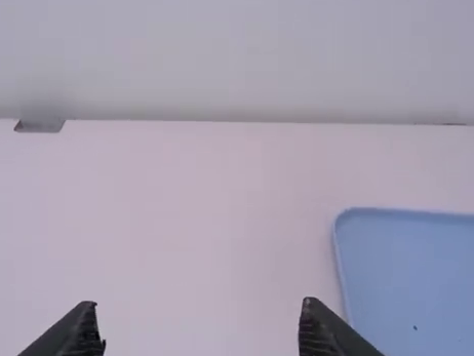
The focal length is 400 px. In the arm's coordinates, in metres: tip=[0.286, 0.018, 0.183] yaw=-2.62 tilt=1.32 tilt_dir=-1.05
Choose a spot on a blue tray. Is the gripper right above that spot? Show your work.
Blue tray: at (432, 281)
Where the gripper would land: below the image
Gap right in the image ≈ 0.206 m
Gap up in the image ≈ 0.160 m
Image right, in the arm's axes = (cos(yaw), sin(yaw)) = (cos(-2.62), sin(-2.62)) = (-0.867, -0.498)
Image up, in the arm's axes = (-sin(yaw), cos(yaw)) = (0.498, -0.867)
Move = gap right * image right + gap up * image up = 0.206 * (-0.867, -0.498) + 0.160 * (0.498, -0.867) = (-0.099, -0.241) m
Target = tip + move = (0.286, 0.018) + (-0.099, -0.241) = (0.187, -0.223) m
Length of the move = sqrt((-0.099)^2 + (-0.241)^2) = 0.261 m
Lined up (within 0.02 m)? 0.261 >= 0.02, so no
